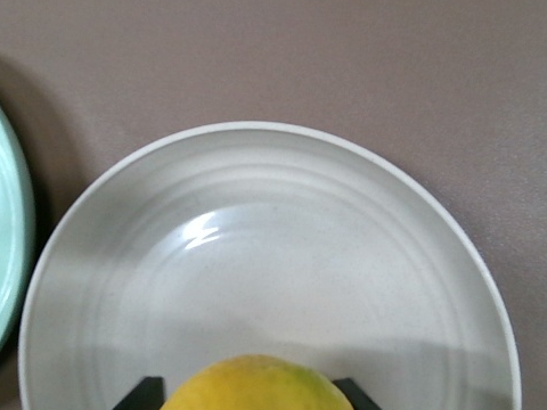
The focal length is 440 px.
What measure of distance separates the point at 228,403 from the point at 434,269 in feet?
0.31

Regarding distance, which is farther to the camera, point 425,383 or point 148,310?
point 148,310

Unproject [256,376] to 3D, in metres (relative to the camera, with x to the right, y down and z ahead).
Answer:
(-0.004, 0.046, 0.115)

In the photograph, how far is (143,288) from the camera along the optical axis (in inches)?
7.73

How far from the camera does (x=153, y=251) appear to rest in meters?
0.20

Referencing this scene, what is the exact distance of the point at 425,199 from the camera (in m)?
0.16

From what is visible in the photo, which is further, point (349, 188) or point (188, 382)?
point (349, 188)

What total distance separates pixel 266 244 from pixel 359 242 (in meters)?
0.04

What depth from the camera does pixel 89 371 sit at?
19.5 cm

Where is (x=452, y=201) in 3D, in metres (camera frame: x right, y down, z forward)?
(0.072, -0.002, 0.176)

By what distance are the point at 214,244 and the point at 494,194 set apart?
4.55 inches

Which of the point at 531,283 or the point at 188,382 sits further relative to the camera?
the point at 531,283

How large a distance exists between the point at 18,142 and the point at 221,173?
4.46 inches

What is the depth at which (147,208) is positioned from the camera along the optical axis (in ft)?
0.62

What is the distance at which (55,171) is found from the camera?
0.714ft

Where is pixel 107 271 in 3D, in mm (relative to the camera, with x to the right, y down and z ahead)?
(-74, 30, 195)

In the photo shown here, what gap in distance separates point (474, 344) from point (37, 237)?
0.666ft

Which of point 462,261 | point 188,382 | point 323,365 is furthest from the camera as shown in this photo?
point 323,365

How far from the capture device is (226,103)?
0.652 ft

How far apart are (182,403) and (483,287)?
0.359 feet

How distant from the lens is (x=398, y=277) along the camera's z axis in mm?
170

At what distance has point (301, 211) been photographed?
180 mm

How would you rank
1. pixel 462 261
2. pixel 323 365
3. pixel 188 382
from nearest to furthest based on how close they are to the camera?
1. pixel 188 382
2. pixel 462 261
3. pixel 323 365
